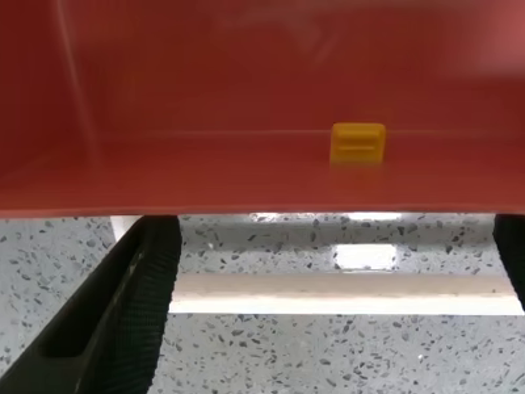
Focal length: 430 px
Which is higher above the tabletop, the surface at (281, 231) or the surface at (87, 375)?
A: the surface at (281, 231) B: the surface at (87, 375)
B
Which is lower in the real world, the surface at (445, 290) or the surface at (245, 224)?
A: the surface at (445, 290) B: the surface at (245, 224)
B
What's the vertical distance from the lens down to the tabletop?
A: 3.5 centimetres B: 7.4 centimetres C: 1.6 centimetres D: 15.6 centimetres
D
